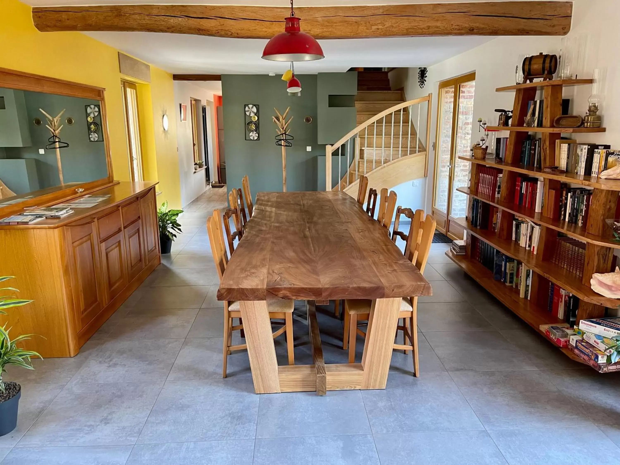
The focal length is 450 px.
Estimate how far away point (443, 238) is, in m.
6.148
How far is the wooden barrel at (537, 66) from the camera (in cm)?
342.8
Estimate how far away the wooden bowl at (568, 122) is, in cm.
319.1
